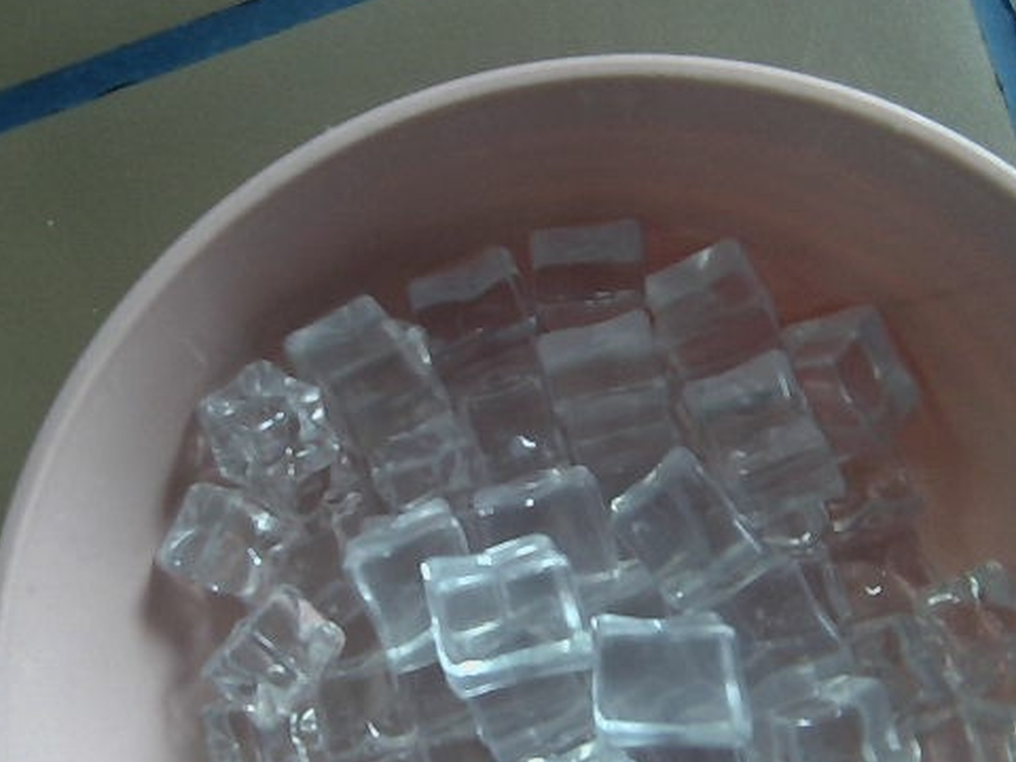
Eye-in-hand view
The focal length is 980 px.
width across the ice seen at 665,674 (centimetres) ... 2.7
the ice seen at 665,674 distance from lens (centimetres) ... 18.4
